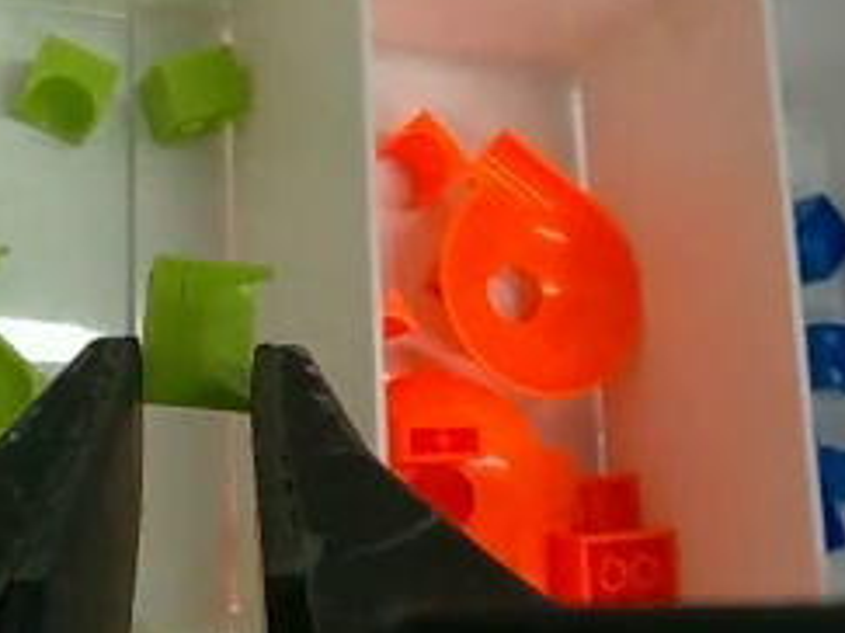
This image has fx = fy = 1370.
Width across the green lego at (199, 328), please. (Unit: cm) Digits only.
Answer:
1.3
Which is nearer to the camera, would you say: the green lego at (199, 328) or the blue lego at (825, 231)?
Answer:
green lego
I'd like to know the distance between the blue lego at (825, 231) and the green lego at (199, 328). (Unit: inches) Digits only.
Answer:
8.6
